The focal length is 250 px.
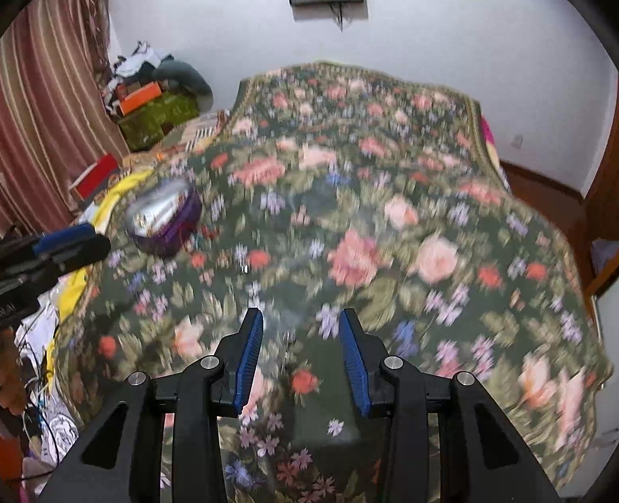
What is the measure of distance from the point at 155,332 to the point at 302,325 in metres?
0.132

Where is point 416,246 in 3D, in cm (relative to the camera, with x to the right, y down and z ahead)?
(9.0, -0.4, 19.5)

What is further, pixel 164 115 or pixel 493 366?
pixel 164 115

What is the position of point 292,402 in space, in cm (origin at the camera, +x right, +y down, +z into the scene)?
(-1.0, 9.9, 14.0)

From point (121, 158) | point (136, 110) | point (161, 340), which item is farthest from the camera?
point (121, 158)

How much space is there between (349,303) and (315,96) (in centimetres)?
64.4

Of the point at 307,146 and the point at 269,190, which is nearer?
the point at 269,190

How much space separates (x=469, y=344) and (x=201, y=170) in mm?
371

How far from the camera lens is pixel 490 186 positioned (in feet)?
0.784

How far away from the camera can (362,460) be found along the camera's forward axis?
9.6 centimetres

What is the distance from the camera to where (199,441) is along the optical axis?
4.1cm

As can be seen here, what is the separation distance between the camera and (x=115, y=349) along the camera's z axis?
16.5 centimetres

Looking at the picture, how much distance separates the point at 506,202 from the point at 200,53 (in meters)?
1.856

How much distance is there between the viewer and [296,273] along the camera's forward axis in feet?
0.714

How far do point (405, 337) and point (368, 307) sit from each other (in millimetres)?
41

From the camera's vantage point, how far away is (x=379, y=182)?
0.794ft

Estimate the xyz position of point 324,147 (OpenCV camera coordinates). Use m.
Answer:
(0.022, -0.143, 0.319)

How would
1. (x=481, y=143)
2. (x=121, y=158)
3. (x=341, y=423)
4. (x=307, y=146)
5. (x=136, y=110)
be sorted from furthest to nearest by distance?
(x=121, y=158), (x=136, y=110), (x=481, y=143), (x=307, y=146), (x=341, y=423)

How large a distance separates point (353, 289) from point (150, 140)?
5.712ft

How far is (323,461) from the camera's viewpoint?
0.103 m

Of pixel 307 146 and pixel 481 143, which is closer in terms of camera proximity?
pixel 307 146

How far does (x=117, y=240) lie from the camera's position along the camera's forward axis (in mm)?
264

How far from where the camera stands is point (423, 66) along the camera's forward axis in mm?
991
